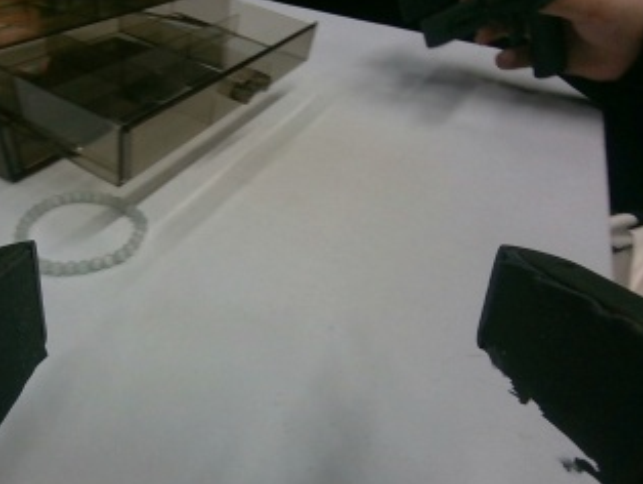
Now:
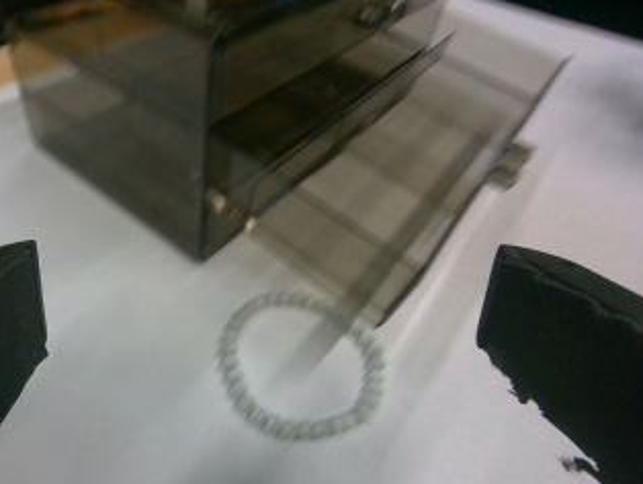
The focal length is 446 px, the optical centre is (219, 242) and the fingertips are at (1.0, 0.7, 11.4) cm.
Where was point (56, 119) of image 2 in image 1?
out of view
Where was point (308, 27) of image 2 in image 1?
out of view
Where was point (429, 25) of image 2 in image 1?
[220, 11]
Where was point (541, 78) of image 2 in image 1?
[290, 33]
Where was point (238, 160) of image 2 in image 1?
[19, 82]
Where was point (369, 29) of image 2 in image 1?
[142, 2]
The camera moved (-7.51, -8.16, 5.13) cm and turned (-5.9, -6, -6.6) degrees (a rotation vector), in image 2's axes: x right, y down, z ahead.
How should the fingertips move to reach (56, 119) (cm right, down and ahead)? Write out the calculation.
Match in image 1: out of view, so can't triangulate
Estimated depth ≈ 22.6 cm
Right of the camera = (x − centre x) × depth ÷ focal length = (56 − 219) × 22.6 ÷ 446 = -8.3 cm
Down from the camera = (y − centre y) × depth ÷ focal length = (119 − 242) × 22.6 ÷ 446 = -6.2 cm
From the fingertips = (right, down, depth) − fingertips = (-8.3, -6.2, 22.6) − (1.0, 0.7, 11.4) = (-9.3, -6.9, 11.2) cm
Between the fingers? no
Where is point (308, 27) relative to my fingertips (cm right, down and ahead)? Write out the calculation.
Match in image 1: out of view, so can't triangulate
Estimated depth ≈ 17.6 cm
Right of the camera = (x − centre x) × depth ÷ focal length = (308 − 219) × 17.6 ÷ 446 = 3.5 cm
Down from the camera = (y − centre y) × depth ÷ focal length = (27 − 242) × 17.6 ÷ 446 = -8.5 cm
From the fingertips = (right, down, depth) − fingertips = (3.5, -8.5, 17.6) − (1.0, 0.7, 11.4) = (2.5, -9.2, 6.2) cm
Between the fingers? no
